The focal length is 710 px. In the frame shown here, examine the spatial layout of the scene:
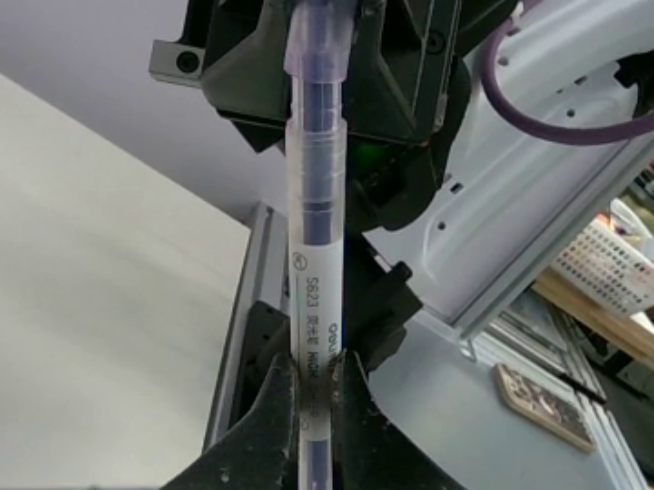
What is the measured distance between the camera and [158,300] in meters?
0.557

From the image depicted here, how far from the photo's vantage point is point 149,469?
0.422 meters

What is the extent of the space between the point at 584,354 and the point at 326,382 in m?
1.097

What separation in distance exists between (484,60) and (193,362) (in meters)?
0.303

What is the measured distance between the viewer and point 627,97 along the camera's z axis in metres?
0.446

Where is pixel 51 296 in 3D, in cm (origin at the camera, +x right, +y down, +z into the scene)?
(-18.9, 3.6, 48.4)

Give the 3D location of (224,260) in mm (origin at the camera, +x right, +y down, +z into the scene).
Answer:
(-96, 15, 669)

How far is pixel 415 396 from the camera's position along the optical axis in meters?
0.693

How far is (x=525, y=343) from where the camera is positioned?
0.997 metres

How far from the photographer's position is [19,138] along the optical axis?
611mm

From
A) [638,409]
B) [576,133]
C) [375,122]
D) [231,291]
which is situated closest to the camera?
[375,122]

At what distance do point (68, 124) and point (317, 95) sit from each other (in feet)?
2.055

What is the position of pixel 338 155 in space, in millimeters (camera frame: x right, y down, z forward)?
(2, -15, 119)

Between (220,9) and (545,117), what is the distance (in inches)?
12.14

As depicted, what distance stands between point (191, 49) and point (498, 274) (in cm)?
71.2

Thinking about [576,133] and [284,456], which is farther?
[576,133]

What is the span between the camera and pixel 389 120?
6.67 inches

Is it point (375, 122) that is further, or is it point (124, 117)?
point (124, 117)

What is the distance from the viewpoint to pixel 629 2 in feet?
1.264

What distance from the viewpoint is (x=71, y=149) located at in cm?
65.1

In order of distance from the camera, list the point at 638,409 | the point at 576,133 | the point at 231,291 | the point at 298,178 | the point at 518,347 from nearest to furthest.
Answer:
the point at 298,178, the point at 576,133, the point at 231,291, the point at 518,347, the point at 638,409

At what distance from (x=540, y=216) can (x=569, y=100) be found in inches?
15.31
